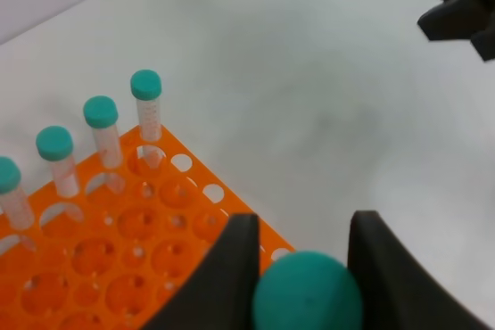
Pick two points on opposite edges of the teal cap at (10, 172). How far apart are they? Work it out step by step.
True size: about 1.8 cm
Endpoints: (10, 160), (10, 191)
Size in the image = 191 - 160 = 31 px
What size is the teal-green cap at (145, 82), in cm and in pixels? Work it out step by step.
True size: about 2.1 cm
Endpoints: (145, 70), (145, 100)
Size in the image = 100 - 70 = 30 px
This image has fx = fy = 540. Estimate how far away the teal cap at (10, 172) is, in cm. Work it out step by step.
Depth = focal length * true size / size in the image = 540 * 1.8 / 31 = 31.4 cm
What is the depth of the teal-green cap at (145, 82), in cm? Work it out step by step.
Depth = focal length * true size / size in the image = 540 * 2.1 / 30 = 37.8 cm
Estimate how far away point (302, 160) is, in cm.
47.0
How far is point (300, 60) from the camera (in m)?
0.539
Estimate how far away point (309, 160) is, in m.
0.471
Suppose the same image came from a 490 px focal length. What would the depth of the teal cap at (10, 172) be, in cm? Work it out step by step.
Depth = focal length * true size / size in the image = 490 * 1.8 / 31 = 28.5 cm
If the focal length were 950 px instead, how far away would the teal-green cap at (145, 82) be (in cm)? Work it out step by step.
Depth = focal length * true size / size in the image = 950 * 2.1 / 30 = 66.5 cm
